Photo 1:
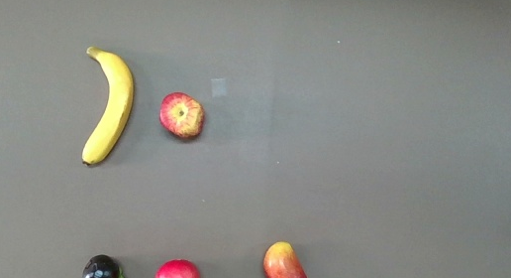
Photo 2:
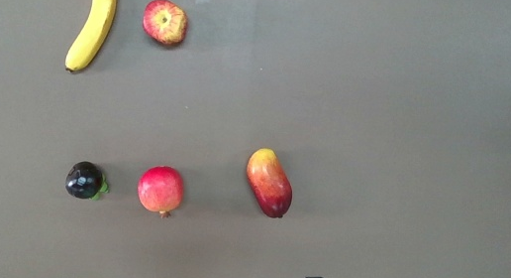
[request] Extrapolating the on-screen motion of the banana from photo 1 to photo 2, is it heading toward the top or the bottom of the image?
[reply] The top
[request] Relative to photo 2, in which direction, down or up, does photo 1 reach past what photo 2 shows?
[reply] Up
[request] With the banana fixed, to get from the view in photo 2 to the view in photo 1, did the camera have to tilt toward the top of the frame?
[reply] Yes
